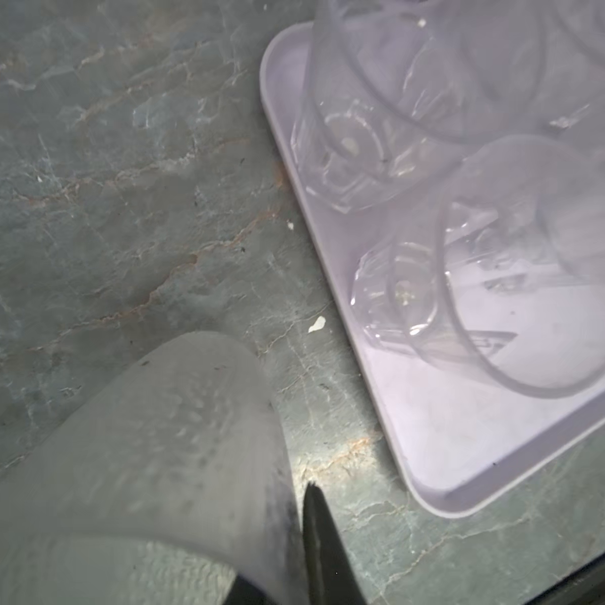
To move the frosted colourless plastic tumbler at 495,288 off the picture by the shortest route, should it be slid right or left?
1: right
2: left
1: right
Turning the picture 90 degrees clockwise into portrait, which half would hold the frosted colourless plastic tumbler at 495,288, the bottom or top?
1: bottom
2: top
1: bottom
